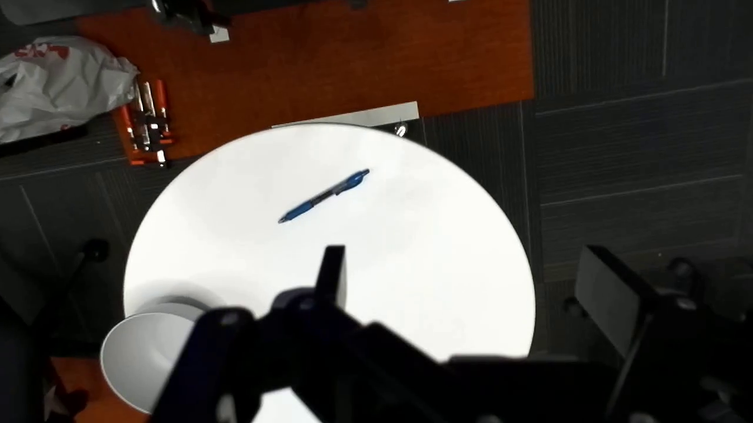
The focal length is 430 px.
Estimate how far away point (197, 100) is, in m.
1.275
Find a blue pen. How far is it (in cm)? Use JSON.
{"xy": [324, 196], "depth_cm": 57.7}
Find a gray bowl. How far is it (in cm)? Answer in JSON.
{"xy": [139, 353], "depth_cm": 63.7}
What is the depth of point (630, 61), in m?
1.288
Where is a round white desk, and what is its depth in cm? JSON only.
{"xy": [424, 241], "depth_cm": 61.0}
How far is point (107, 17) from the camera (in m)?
1.182
